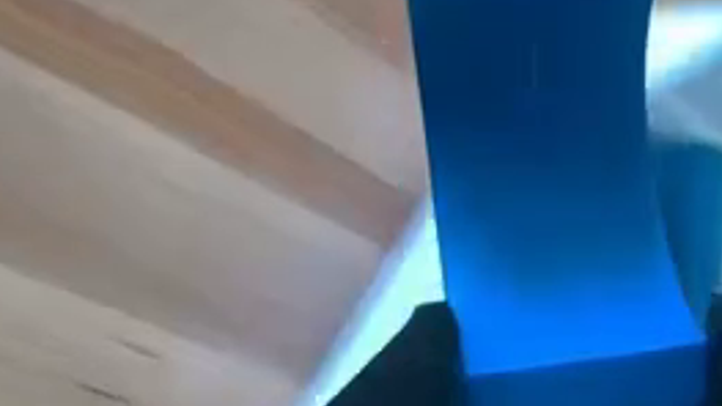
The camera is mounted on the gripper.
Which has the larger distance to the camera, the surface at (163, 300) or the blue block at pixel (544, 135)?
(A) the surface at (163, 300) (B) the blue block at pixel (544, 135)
(A)
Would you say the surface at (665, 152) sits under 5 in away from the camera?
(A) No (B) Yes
(A)
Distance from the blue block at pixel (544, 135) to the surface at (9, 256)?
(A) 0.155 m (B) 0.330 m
(A)
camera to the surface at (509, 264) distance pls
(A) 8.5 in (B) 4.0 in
(B)
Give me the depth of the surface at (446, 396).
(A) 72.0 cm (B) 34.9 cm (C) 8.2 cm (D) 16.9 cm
(C)
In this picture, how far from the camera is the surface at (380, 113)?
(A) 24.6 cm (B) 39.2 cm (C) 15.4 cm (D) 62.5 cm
(A)
